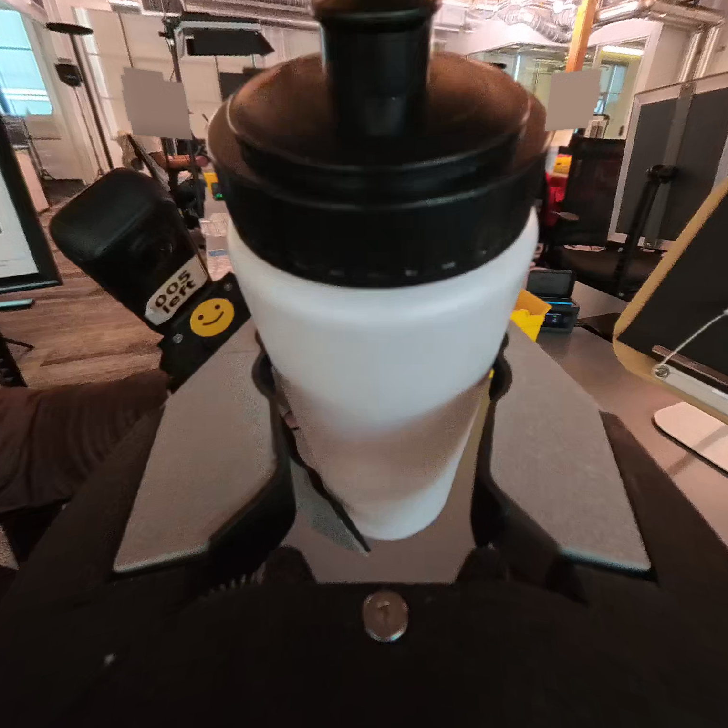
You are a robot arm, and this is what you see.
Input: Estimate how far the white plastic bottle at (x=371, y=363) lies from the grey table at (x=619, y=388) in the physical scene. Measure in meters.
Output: About 0.521 m
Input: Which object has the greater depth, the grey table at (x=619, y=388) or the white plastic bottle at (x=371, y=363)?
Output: The grey table
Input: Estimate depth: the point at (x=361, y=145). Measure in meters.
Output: About 0.059 m
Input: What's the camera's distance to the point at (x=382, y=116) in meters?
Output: About 0.061 m
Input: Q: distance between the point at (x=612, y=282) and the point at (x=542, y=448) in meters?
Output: About 0.968 m
